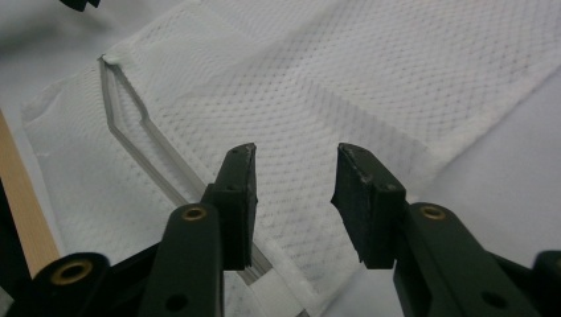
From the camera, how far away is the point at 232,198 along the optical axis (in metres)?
0.073

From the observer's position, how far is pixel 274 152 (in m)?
0.181

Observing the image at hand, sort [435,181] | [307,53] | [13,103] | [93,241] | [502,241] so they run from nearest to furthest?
[502,241], [435,181], [93,241], [307,53], [13,103]

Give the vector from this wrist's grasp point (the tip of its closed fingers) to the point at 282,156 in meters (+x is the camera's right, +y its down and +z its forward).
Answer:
(-0.007, -0.008, 0.067)

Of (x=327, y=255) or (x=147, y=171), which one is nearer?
(x=327, y=255)

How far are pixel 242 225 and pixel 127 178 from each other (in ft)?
0.498

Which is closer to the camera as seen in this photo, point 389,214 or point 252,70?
point 389,214

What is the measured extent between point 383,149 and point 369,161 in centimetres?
8.4

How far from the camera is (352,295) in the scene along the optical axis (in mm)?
138

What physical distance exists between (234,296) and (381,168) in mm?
101

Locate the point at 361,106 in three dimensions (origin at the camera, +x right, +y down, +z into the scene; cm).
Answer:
(5.3, -3.4, 18.6)

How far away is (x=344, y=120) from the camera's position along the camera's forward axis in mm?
184

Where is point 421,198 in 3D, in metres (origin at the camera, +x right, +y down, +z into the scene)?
(0.076, 0.022, 0.153)

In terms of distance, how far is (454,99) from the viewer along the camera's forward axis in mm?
177

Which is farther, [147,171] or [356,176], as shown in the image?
[147,171]

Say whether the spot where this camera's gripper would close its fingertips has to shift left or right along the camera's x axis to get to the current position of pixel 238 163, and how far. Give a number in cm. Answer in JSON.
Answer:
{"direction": "left", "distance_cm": 2.2}

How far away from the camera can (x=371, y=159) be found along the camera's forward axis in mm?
92

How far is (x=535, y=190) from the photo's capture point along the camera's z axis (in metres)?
0.144

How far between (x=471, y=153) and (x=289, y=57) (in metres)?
0.135

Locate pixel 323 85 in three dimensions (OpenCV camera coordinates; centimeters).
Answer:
(3.0, -5.1, 20.1)

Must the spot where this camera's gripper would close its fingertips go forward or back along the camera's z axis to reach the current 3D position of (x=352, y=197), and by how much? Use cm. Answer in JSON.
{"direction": "back", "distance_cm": 2.2}

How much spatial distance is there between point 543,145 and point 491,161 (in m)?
0.028

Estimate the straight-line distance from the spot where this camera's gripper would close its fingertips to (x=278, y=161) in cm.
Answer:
6.7

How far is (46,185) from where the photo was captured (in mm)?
211

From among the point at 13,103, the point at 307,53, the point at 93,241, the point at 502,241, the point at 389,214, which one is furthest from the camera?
the point at 13,103

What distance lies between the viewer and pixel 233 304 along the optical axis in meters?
0.140

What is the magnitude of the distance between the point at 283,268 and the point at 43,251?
177mm
